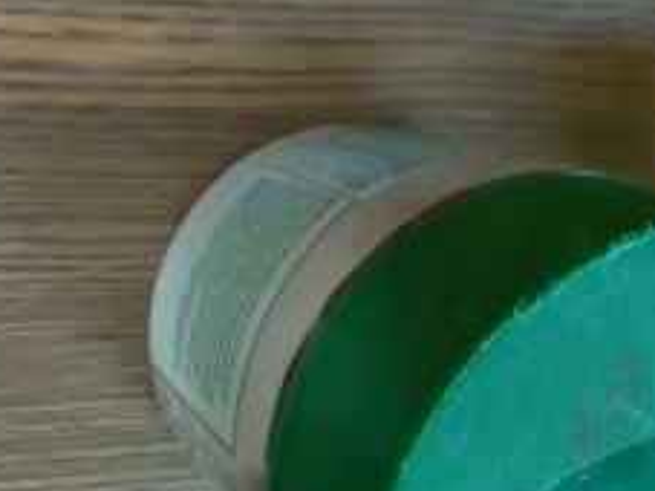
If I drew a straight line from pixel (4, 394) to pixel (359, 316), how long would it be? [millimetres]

79 millimetres

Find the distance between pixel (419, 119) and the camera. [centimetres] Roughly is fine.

17 centimetres

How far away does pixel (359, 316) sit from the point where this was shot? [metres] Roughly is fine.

0.10 metres

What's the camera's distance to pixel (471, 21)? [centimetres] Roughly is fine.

17 centimetres

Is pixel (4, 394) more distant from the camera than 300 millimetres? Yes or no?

no

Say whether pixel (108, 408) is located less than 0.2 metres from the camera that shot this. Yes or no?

yes

